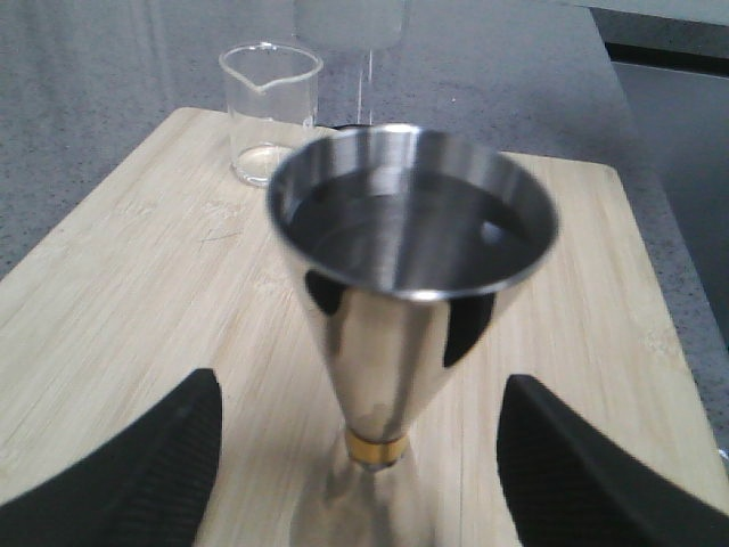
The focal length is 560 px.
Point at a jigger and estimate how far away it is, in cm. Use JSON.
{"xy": [411, 228], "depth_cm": 11.2}
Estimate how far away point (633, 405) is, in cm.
20.7
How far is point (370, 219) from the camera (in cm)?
11.1
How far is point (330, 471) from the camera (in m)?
0.151
